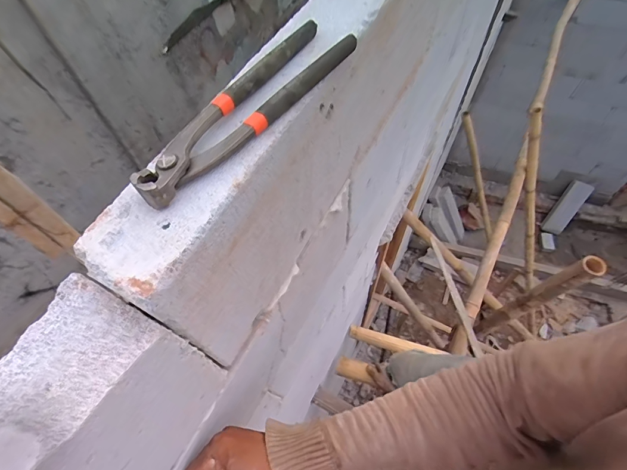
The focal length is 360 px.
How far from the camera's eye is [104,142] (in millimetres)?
2054

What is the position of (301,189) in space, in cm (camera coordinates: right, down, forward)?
(-1.2, -4.5, 35.9)

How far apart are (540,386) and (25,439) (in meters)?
0.38

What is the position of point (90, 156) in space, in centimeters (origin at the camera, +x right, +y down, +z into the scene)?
(-124.6, -43.9, 202.8)

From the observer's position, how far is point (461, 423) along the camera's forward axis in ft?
1.17

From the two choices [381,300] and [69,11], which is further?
[381,300]

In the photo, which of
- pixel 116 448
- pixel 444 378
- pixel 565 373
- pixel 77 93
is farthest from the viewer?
pixel 77 93

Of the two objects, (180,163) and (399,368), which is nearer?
(180,163)

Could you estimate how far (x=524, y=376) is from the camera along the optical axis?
13.35 inches

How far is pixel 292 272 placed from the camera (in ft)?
1.45

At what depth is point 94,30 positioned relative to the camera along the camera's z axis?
1.73 m

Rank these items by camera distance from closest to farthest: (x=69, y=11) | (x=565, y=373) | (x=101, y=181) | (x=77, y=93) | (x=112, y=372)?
1. (x=112, y=372)
2. (x=565, y=373)
3. (x=69, y=11)
4. (x=77, y=93)
5. (x=101, y=181)

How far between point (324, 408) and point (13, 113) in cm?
180.5

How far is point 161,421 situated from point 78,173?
6.986 ft

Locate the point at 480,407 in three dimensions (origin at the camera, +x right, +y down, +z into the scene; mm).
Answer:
(164, 170, 357)

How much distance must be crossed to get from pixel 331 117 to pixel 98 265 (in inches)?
9.43

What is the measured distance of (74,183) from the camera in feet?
6.54

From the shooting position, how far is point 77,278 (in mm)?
237

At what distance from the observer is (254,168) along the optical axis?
263 mm

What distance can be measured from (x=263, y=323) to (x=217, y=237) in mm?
192

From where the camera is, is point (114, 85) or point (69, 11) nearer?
point (69, 11)

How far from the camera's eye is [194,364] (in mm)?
298

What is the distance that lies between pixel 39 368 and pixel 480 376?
14.74 inches
